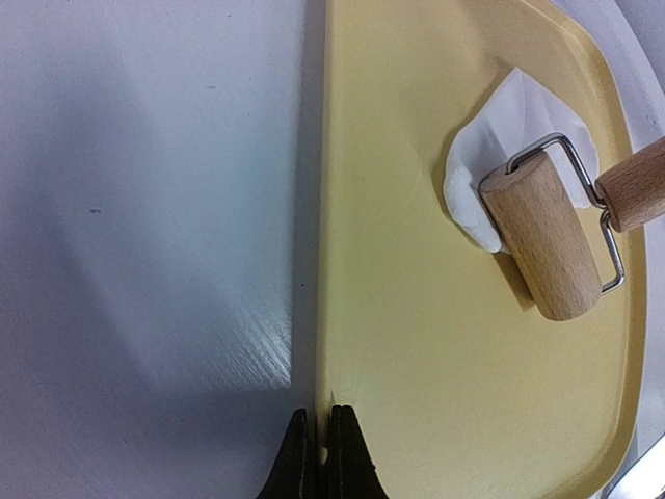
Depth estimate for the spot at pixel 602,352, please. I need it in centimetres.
15.0
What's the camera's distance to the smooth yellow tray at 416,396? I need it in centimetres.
10.9
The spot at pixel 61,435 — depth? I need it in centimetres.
7.3
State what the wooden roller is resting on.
The roller is resting partly on a flat white piece of material.
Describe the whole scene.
A pale yellow tray with a raised rim lies on a plain bluish-grey surface. In it, a wooden roller with a metal frame and wooden handle presses on a thin, irregular white piece. The dark tips of a gripper show at the bottom edge of the view, by the side of the tray.
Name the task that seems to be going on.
Rolling out a white, dough-like piece
